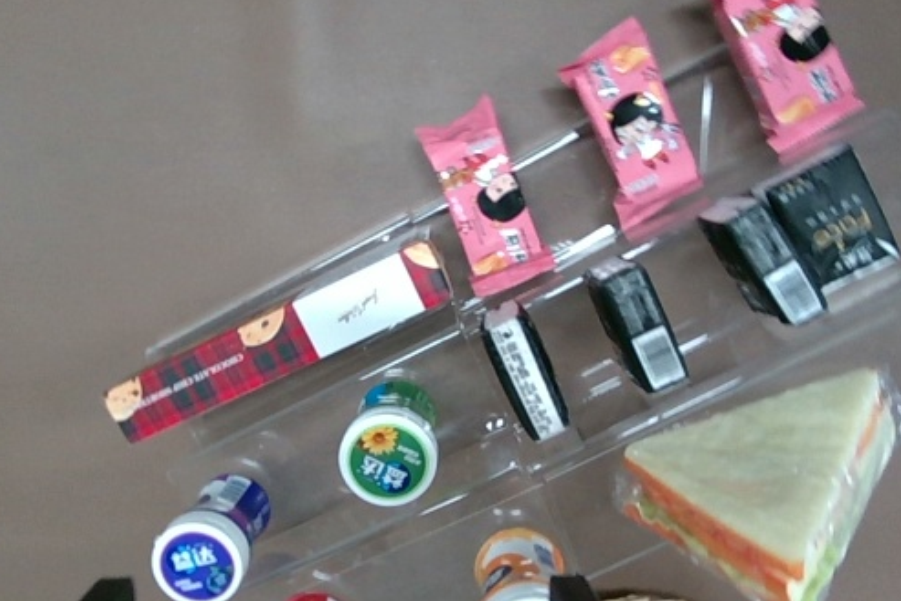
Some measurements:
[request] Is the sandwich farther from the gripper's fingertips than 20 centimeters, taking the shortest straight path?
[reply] Yes
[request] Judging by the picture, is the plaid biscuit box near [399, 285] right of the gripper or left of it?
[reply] right
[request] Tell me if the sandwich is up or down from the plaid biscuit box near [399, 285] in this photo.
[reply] down
